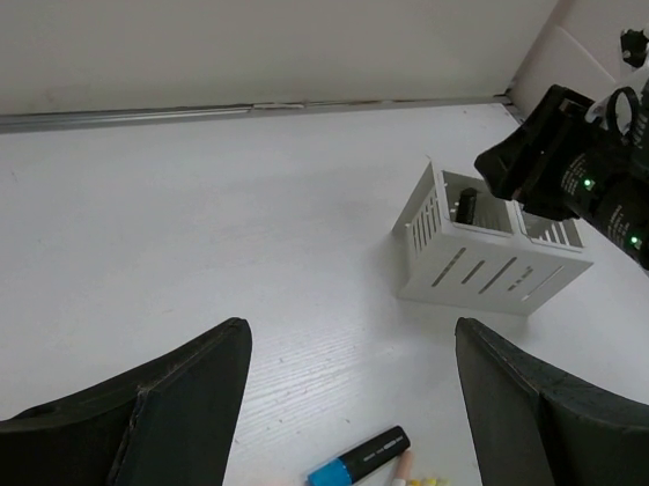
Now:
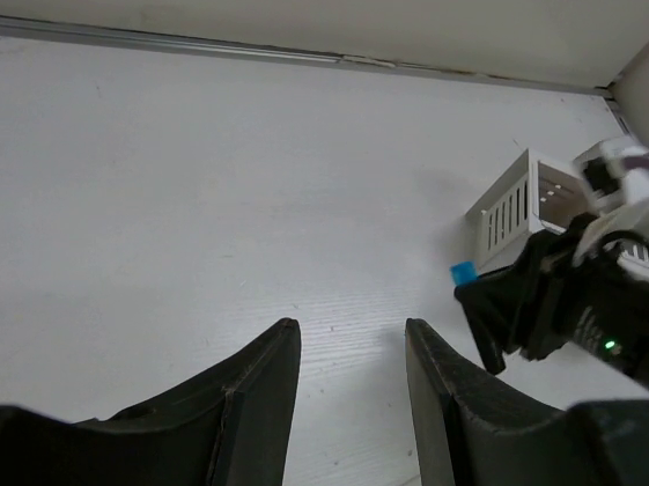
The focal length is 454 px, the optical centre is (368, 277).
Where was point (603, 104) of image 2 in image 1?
[502, 110]
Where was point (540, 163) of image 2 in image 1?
[445, 172]
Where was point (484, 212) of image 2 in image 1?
[407, 225]
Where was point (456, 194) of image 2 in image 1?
[380, 214]
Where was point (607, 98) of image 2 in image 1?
[506, 104]
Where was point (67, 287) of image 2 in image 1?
[8, 371]
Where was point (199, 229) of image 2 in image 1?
[136, 290]
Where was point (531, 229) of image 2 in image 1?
[446, 233]
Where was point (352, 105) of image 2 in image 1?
[268, 149]
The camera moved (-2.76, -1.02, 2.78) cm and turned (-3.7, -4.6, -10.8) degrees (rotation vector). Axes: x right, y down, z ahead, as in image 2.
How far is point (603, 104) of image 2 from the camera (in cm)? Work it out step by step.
Match in image 1: (502, 110)
Lens distortion: small
Corrected for the turn = (502, 110) rotated by (3.7, 4.6, 10.8) degrees = (580, 104)
Parallax in x = 580 - 603 = -23 px
Pixels from centre = 580 - 368 = 212 px
Depth = (focal length · move right - pixels from centre · move ahead) / parallax = (454 · (-2.76) - 212 · 2.78) / (-23) = (-1253.04 - 589.36) / (-23) = -1842.4 / (-23) = 80.1 cm
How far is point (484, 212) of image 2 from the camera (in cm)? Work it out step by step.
Match in image 1: (407, 225)
Lens distortion: small
Corrected for the turn = (407, 225) rotated by (3.7, 4.6, 10.8) degrees = (456, 206)
Parallax in x = 456 - 484 = -28 px
Pixels from centre = 456 - 368 = 88 px
Depth = (focal length · move right - pixels from centre · move ahead) / parallax = (454 · (-2.76) - 88 · 2.78) / (-28) = (-1253.04 - 244.64) / (-28) = -1497.68 / (-28) = 53.5 cm
